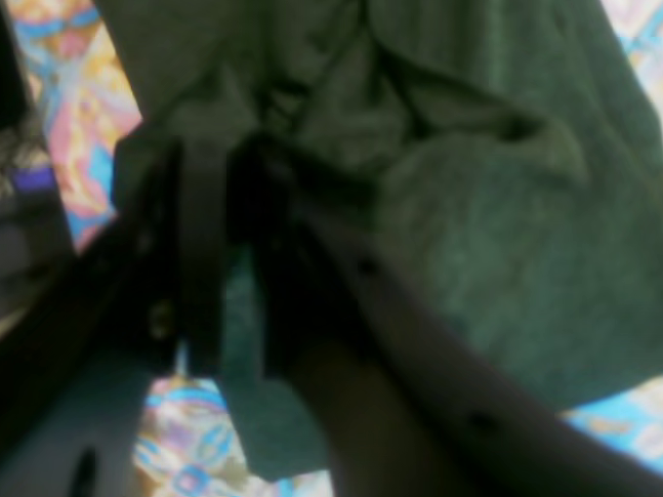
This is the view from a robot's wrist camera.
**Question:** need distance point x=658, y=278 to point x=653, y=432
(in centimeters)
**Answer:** 7.2 centimeters

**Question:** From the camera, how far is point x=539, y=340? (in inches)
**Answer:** 7.6 inches

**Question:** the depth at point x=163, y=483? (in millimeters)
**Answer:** 249 millimeters

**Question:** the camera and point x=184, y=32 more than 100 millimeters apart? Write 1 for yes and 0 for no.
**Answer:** 1

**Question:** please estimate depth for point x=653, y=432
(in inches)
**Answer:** 9.2 inches

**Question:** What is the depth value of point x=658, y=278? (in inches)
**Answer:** 7.6 inches

